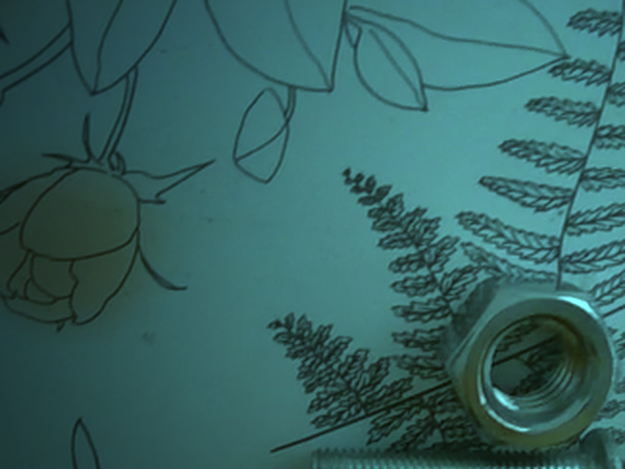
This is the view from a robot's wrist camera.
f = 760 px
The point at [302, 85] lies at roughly 0.087 meters from the camera.
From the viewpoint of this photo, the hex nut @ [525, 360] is 0.092 meters away.
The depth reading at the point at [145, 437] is 0.092 meters.
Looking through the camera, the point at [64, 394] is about 0.091 meters away.
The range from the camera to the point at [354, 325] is 0.091 meters.
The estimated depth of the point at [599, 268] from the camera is 0.091 meters.
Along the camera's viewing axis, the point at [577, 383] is 0.085 meters out.
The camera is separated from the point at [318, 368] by 0.091 meters.
